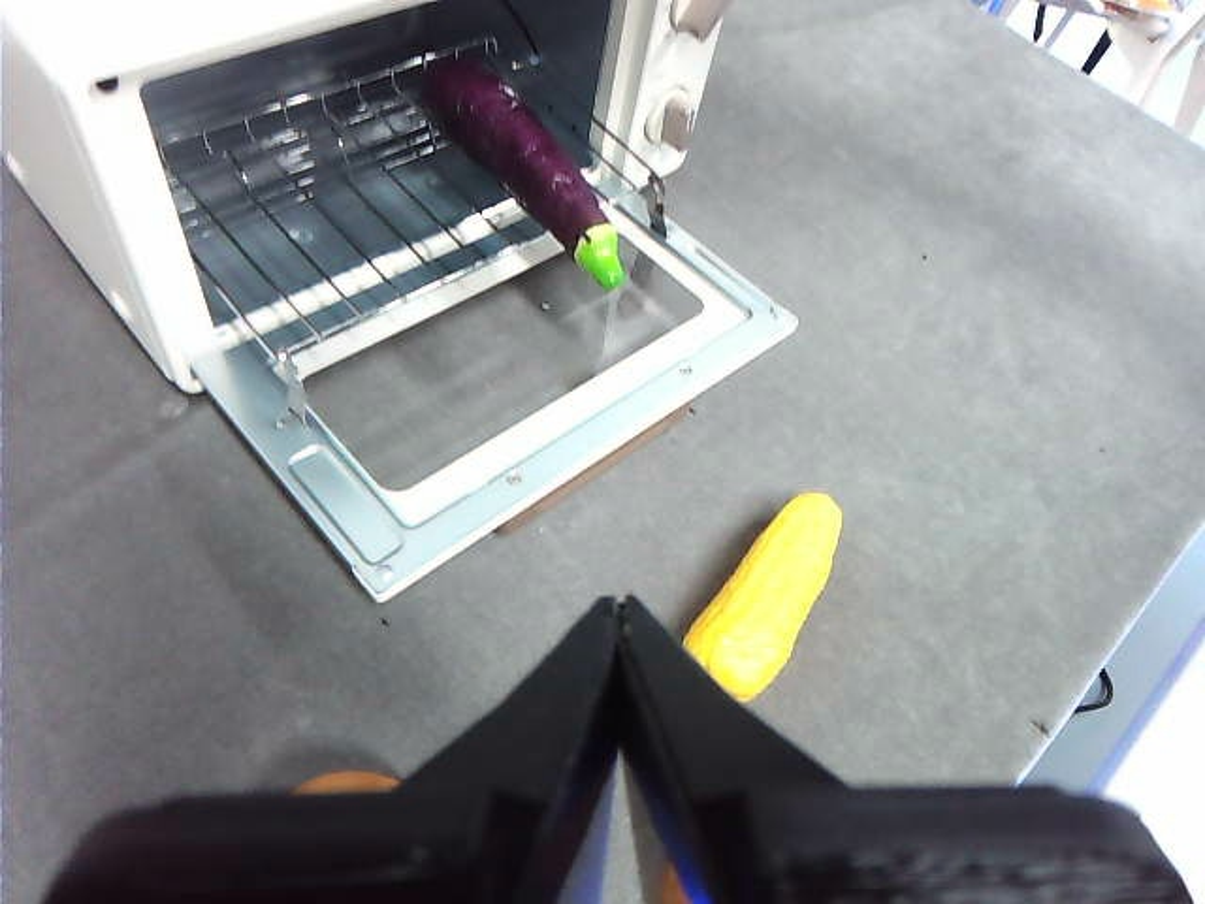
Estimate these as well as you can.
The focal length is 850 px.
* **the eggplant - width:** 0.037 m.
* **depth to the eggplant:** 0.481 m.
